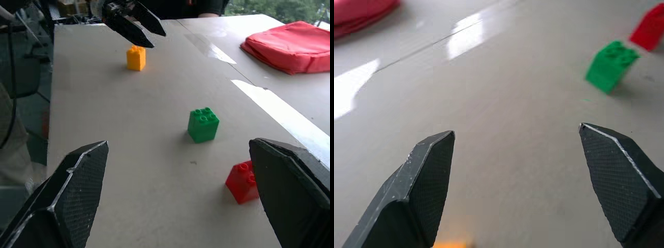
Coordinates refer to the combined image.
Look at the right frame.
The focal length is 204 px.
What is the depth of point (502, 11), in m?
0.30
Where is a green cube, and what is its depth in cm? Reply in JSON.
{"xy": [609, 65], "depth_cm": 19.2}
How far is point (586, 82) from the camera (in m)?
0.22
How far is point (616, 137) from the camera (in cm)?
7.5
